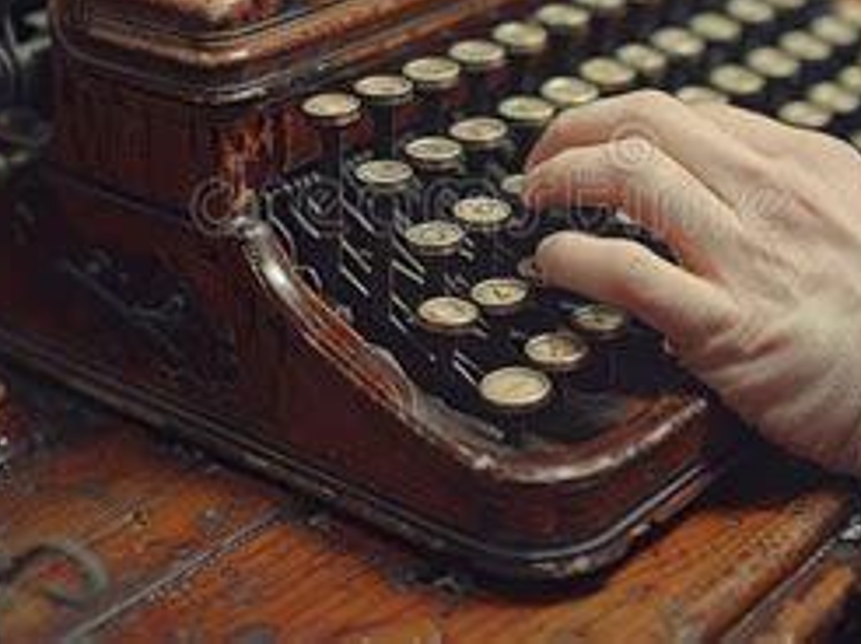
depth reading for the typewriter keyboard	95.2 centimetres.
